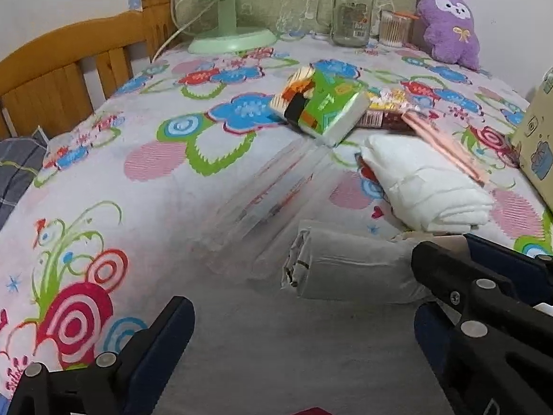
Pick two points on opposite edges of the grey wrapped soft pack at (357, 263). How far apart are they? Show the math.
Actual span ≈ 2.7 cm
Edges: (355, 302), (360, 236)
Span in the image = √((360 − 355)² + (302 − 236)²) = 66 px
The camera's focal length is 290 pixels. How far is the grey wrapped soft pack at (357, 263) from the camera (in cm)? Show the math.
Distance from the camera = focal length × actual span / span in the image = 290 × 2.7 / 66 = 11.9 cm
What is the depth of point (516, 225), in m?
0.172
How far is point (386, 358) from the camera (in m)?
0.113
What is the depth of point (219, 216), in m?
0.167
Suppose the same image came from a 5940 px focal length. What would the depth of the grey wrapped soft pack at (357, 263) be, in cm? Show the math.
Distance from the camera = focal length × actual span / span in the image = 5940 × 2.7 / 66 = 243.0 cm
